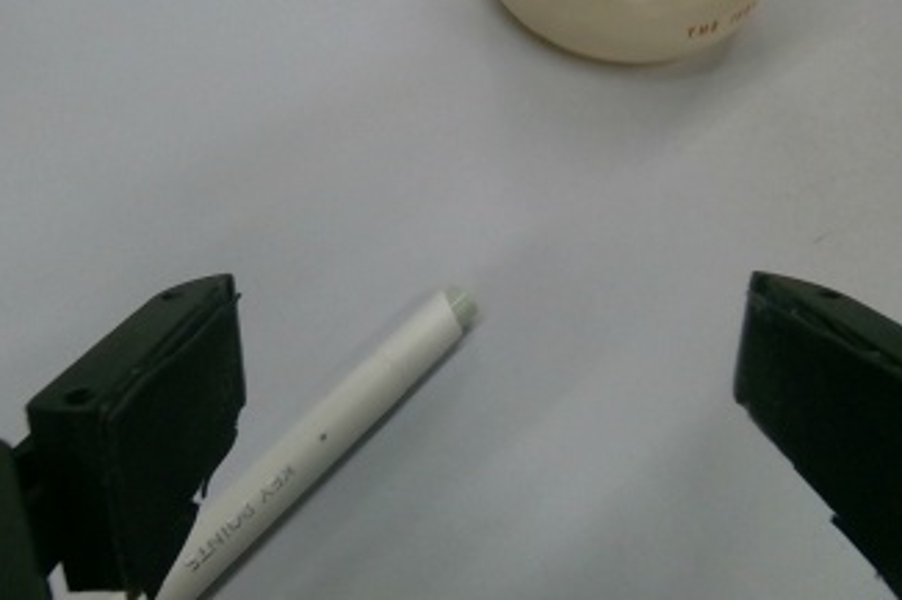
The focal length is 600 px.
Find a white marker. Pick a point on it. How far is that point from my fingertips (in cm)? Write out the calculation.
Where the fingertips would meet: at (481, 302), depth ≈ 11.2 cm
White marker: at (236, 515), depth ≈ 13.1 cm
Ahead = object depth − fingertip depth = 13.1 − 11.2 = 1.9 cm
Right of the fingertips ≈ -5.2 cm
Down from the fingertips ≈ 4.8 cm
Total distance = √(ahead² + right² + down²) = √(1.9² + (-5.2)² + 4.8²) = 7.3 cm
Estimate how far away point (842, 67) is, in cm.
21.8
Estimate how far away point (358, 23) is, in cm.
21.7
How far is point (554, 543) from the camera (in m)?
0.14
